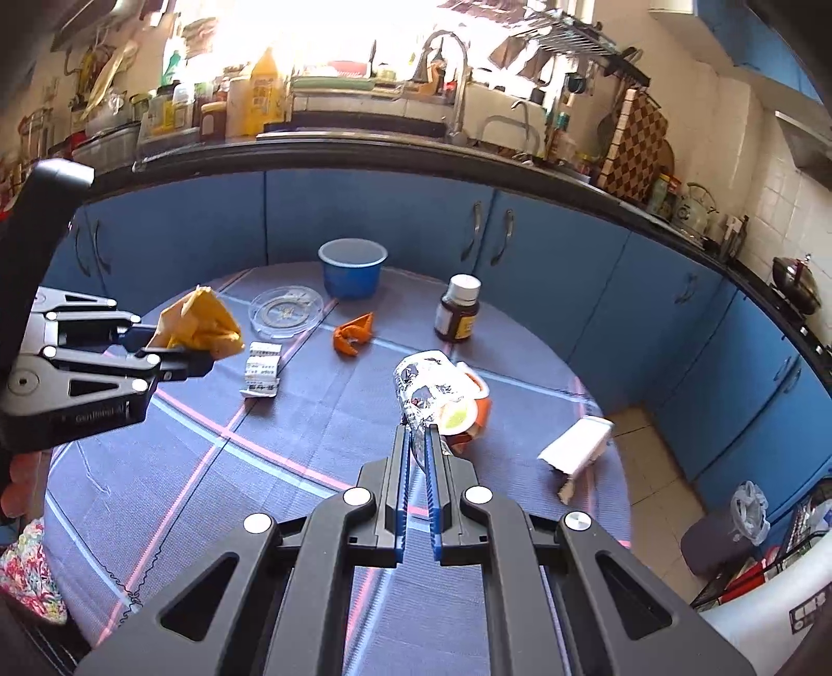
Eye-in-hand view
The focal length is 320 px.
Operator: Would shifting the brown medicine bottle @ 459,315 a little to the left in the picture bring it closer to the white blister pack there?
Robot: Yes.
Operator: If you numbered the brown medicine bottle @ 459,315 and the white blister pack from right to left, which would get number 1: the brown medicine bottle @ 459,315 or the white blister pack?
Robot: The brown medicine bottle.
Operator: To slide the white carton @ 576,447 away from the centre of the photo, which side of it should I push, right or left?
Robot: Left.
